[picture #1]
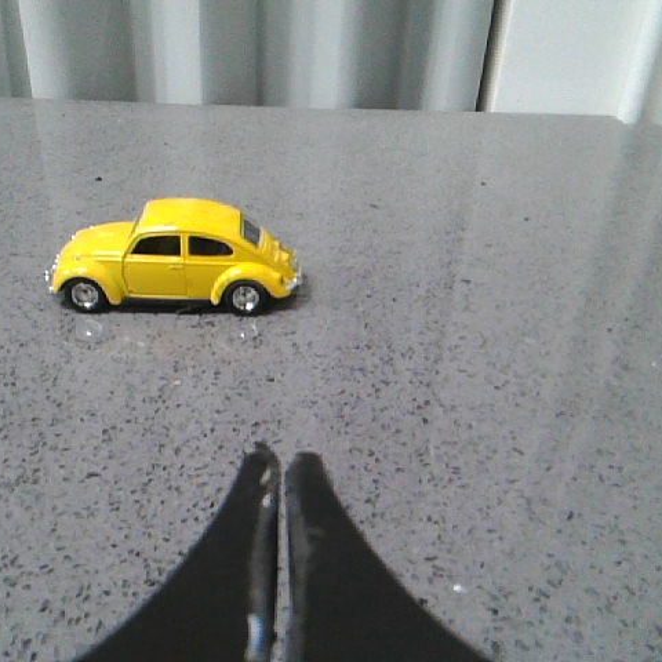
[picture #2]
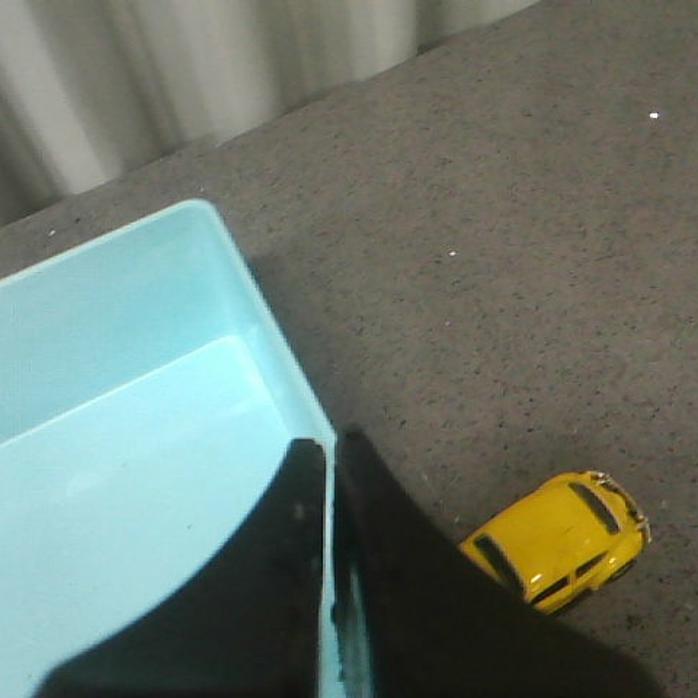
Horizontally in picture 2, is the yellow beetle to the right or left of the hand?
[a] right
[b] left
a
